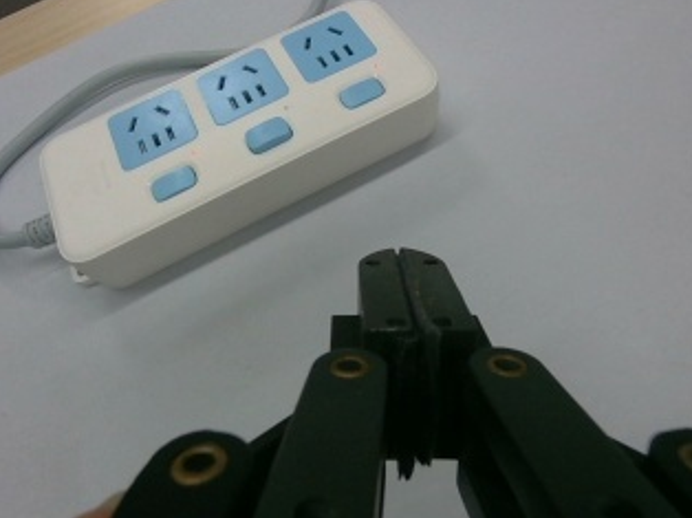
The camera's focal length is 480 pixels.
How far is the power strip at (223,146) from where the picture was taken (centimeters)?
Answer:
That's 19.3 centimeters.
